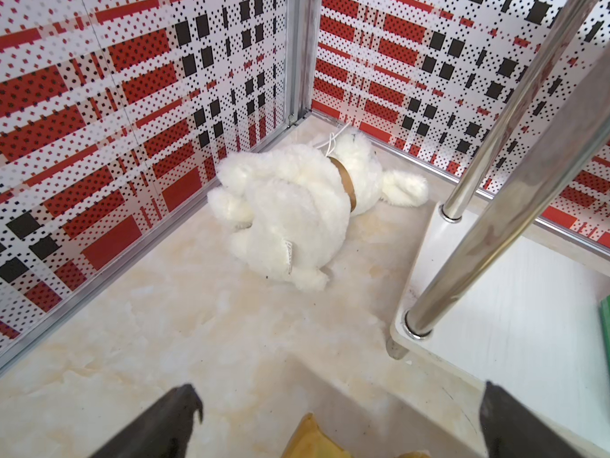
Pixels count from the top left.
Question: Distance of the fluffy white plush toy @ (289,195) from the gripper fingertips?
(1) 123mm
(2) 219mm
Answer: 2

